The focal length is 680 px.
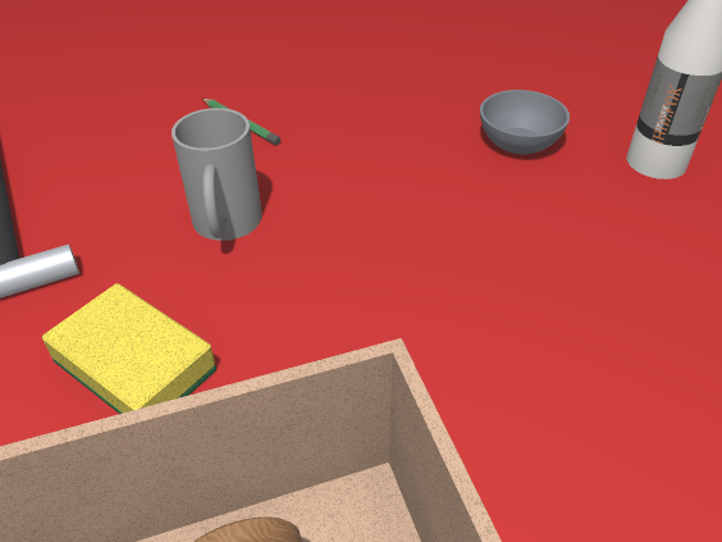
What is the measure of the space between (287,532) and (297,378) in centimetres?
8.2

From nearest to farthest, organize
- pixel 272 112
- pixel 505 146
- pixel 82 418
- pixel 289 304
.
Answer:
1. pixel 82 418
2. pixel 289 304
3. pixel 505 146
4. pixel 272 112

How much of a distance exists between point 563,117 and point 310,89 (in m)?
0.302

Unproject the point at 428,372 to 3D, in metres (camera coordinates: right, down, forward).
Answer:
(0.051, 0.077, 0.521)

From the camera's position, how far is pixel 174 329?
51.3 centimetres

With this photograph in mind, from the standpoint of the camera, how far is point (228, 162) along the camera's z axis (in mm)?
575

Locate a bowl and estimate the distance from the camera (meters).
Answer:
(522, 119), 0.754 meters

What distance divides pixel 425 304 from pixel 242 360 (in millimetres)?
157

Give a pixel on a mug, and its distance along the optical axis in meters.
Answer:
(218,171), 0.577 meters

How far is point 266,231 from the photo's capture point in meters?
0.639

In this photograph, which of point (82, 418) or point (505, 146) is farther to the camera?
point (505, 146)

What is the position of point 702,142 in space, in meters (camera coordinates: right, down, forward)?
(0.370, -0.139, 0.737)

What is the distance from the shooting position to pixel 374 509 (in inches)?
17.32

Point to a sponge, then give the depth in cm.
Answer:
(129, 351), 49.8 cm

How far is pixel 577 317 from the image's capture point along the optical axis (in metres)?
0.559

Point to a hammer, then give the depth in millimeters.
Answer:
(1, 232), 604 millimeters

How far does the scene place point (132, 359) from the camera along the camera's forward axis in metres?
0.493

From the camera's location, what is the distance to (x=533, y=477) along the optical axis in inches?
18.03

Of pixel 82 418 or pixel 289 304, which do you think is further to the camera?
pixel 289 304

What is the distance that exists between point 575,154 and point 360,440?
0.435 m

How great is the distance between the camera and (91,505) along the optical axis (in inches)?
15.20
